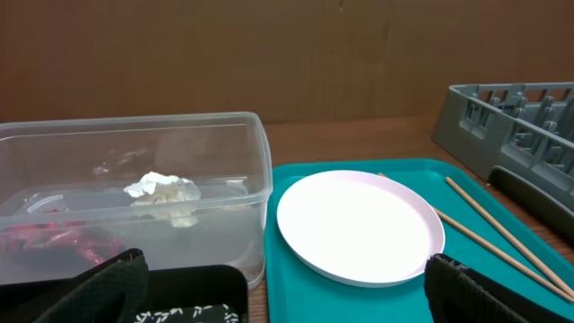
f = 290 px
What's the planar correction from the current tool axis to the teal tray seen at (309,299) in millimetres? Right: 21 mm and down: 158 mm.
How far off is the plate seen at (361,229) from the hand's fingertips in millimetres? About 262 mm.
Along the gripper's pointing direction, how far is the fingertip plane from the teal tray seen at (309,299) in millimetres? About 113 mm.
